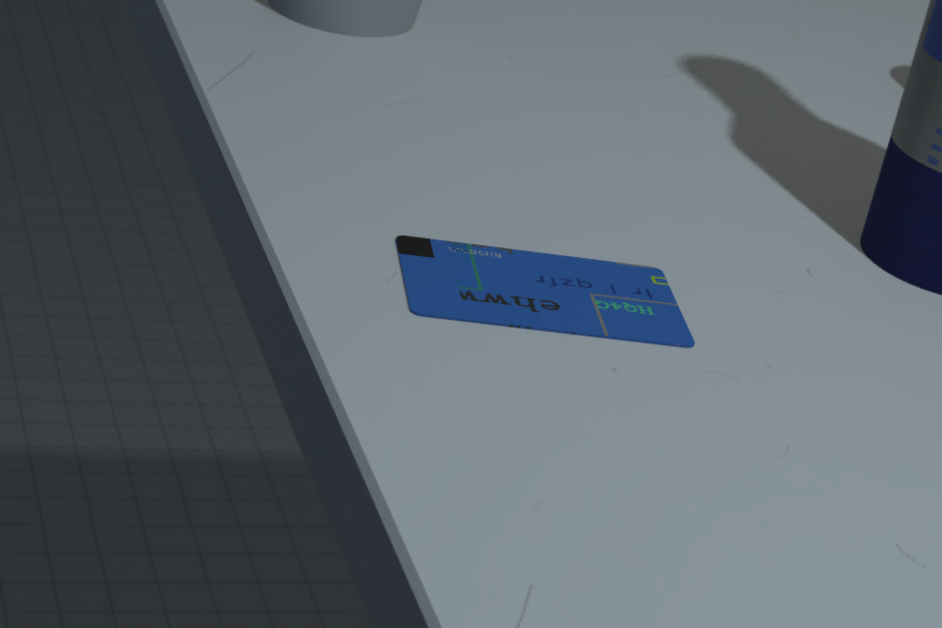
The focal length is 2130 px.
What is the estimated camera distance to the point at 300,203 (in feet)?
2.198

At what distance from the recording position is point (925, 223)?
69.7 centimetres

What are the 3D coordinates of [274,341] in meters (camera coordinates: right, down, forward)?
(-0.057, 0.008, 0.622)

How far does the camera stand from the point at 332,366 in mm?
576

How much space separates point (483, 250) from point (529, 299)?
0.109 ft

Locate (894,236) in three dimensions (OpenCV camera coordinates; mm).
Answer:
(140, -26, 707)

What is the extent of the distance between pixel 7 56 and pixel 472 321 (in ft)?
9.120

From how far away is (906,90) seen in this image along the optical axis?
2.310ft

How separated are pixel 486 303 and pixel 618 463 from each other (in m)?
0.089

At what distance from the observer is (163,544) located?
2.148 m

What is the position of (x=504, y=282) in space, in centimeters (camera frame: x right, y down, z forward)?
(1.0, -1.0, 64.4)

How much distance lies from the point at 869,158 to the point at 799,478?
10.67 inches

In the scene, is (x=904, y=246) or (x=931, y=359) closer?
(x=931, y=359)

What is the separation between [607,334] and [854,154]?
0.738ft

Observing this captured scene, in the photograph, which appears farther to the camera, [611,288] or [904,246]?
[904,246]

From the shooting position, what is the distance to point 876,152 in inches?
32.24

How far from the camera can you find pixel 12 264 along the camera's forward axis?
8.672 ft

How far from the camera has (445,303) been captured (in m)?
0.623

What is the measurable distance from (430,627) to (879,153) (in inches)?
15.85

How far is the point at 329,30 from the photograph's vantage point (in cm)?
82.3
